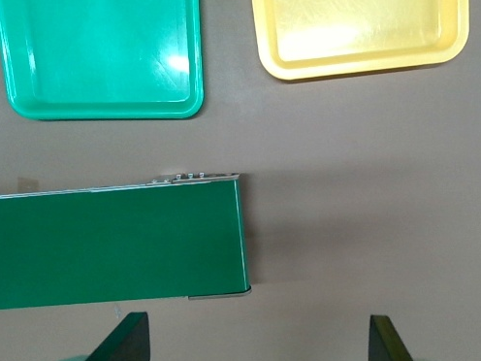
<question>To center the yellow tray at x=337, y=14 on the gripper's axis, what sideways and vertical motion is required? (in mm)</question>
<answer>80 to the right, then 246 up</answer>
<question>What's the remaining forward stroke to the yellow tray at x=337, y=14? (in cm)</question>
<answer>35.1</answer>
